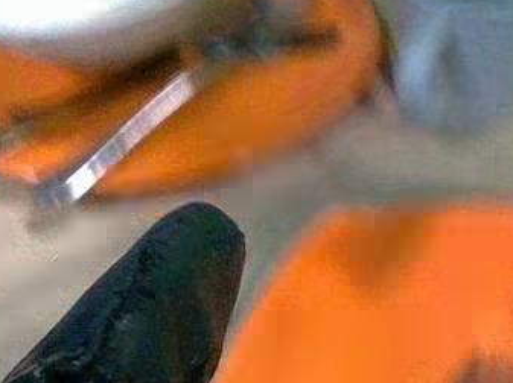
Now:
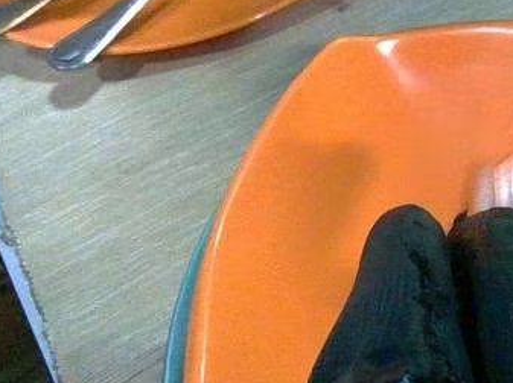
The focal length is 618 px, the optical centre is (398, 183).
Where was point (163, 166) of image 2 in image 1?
hidden
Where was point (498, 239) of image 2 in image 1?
on the gripper
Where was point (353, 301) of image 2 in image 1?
on the gripper
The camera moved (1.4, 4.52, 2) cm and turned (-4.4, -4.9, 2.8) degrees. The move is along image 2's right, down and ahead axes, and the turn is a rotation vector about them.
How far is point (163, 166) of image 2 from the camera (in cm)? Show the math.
Match in image 1: hidden, so can't triangulate
Depth by eye ≈ 25.5 cm
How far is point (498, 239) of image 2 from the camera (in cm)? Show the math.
Match in image 1: it moves with the camera, so can't triangulate
Depth by eye ≈ 8.3 cm
